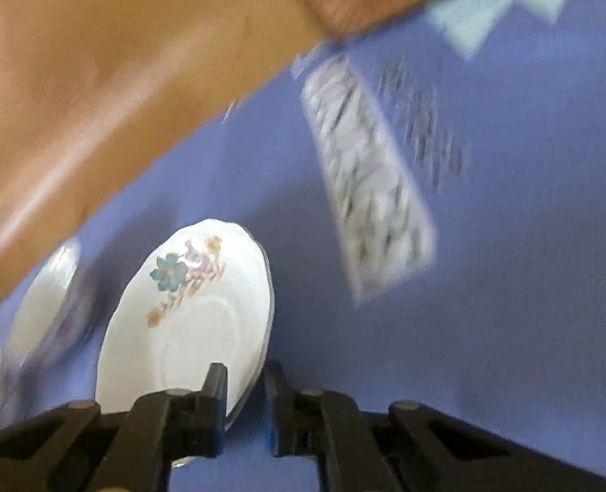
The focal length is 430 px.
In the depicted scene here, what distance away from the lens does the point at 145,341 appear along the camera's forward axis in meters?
0.198

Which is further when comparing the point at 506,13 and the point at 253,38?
the point at 253,38

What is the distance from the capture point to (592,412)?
3.83 inches

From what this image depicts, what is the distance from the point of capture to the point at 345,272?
176 millimetres

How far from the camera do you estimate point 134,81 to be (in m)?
0.379

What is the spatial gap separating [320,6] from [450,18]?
13.2cm

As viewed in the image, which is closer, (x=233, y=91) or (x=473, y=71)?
(x=473, y=71)

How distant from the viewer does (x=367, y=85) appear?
9.23 inches

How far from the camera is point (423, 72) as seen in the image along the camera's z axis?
8.35 inches

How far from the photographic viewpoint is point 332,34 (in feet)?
0.973

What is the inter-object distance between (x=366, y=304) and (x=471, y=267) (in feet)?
0.137

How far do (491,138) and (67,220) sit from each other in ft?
1.460

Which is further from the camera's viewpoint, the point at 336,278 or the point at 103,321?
the point at 103,321

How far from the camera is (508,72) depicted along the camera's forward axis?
176mm

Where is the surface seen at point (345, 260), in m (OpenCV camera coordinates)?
(0.017, 0.006, 0.180)

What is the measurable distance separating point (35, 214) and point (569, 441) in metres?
0.553

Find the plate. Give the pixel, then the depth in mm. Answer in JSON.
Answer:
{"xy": [196, 328], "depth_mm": 189}

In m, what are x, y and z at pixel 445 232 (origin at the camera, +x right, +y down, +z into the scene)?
(0.053, -0.005, 0.157)
